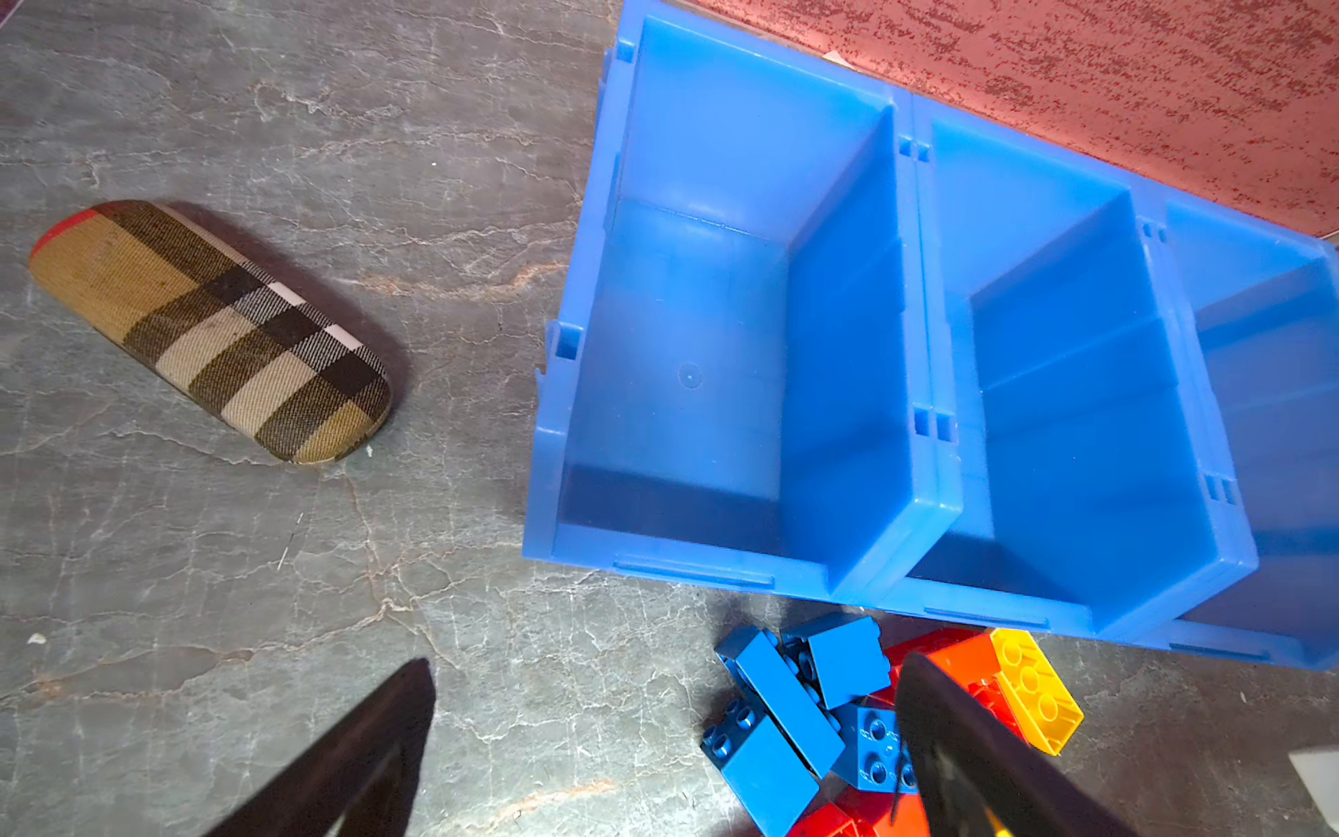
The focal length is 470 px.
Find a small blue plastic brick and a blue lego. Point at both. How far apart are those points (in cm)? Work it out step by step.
Small blue plastic brick: pixel (764, 771), depth ~ 21.3 cm
Blue lego: pixel (867, 765), depth ~ 21.6 cm
Gap across the image ~ 4.8 cm
Depth gap = 21.6 - 21.3 = 0.3 cm
Total distance = sqrt(gap across the image**2 + depth gap**2) = sqrt(4.8**2 + 0.3**2) = 4.8 cm
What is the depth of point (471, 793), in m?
0.212
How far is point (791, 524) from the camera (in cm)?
26.4
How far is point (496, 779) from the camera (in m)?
0.216
